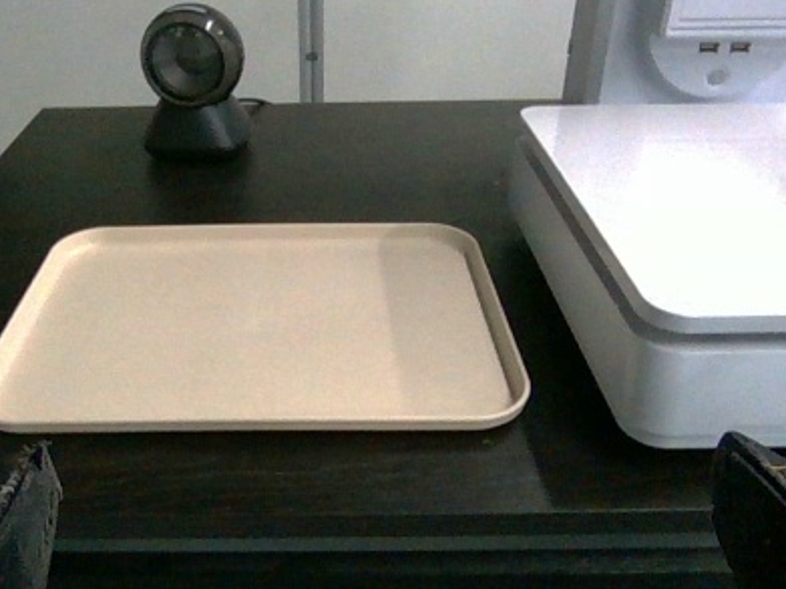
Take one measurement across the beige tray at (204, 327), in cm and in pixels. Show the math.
Actual span ≈ 30.3 cm
Edges: (4, 330), (506, 325)
Span in pixels = √((506 - 4)² + (330 - 325)²) = 502 px
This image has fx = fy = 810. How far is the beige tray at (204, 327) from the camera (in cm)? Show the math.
Distance from the camera = focal length × actual span / span in pixels = 810 × 30.3 / 502 = 48.9 cm
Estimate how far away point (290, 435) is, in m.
0.424
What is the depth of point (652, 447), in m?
0.404
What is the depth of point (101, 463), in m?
0.408
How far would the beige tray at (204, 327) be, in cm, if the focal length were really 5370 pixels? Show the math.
Distance from the camera = focal length × actual span / span in pixels = 5370 × 30.3 / 502 = 324.1 cm
